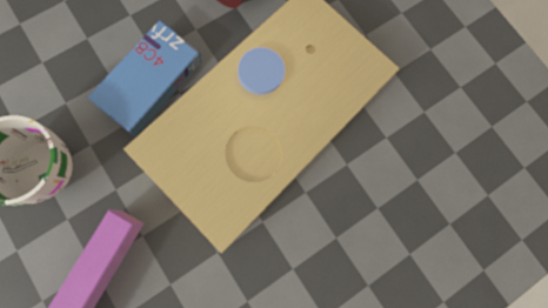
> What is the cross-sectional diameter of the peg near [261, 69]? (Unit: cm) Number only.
2.8
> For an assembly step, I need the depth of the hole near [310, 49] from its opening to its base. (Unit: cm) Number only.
0.4
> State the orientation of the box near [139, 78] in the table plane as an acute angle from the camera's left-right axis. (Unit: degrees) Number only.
53
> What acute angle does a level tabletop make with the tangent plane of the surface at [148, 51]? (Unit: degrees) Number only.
0
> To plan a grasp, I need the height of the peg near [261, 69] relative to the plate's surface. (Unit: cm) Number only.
0.6
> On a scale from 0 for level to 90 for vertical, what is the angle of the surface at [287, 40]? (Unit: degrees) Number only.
0
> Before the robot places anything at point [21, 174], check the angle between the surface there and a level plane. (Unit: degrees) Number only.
1
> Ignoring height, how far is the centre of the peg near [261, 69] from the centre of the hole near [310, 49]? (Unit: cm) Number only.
3.6
